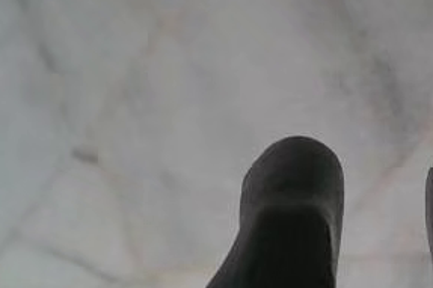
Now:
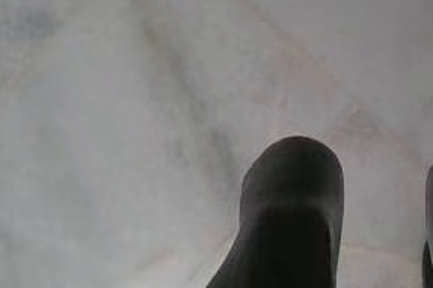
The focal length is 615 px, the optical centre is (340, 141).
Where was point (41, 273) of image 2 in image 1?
[206, 214]
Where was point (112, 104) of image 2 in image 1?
[269, 41]
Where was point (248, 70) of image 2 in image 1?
out of view
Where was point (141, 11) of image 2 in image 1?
out of view
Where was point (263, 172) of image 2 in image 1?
on the gripper
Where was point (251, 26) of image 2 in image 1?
out of view
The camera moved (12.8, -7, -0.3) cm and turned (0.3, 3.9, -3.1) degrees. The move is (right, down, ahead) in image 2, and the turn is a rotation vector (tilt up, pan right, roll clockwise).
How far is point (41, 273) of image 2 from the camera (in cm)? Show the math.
Same point in image 1: (206, 214)
Lens distortion: small
With the camera's turn undone = (206, 214) rotated by (-0.3, -3.9, 3.1) degrees = (157, 210)
Disparity in x = 157 − 41 = 116 px
Pixels from centre = 157 − 340 = -183 px
Depth = (focal length × move right − pixels from centre × move ahead) / disparity = (615 × 12.8 − (-183) × (-0.3)) / 116 = (7872 − 54.9) / 116 = 7817.1 / 116 = 67.4 cm
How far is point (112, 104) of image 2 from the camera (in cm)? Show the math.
Same point in image 1: (269, 41)
Lens distortion: small
With the camera's turn undone = (269, 41) rotated by (-0.3, -3.9, 3.1) degrees = (232, 38)
Disparity in x = 232 − 112 = 120 px
Pixels from centre = 232 − 340 = -108 px
Depth = (focal length × move right − pixels from centre × move ahead) / disparity = (615 × 12.8 − (-108) × (-0.3)) / 120 = (7872 − 32.4) / 120 = 7839.6 / 120 = 65.3 cm
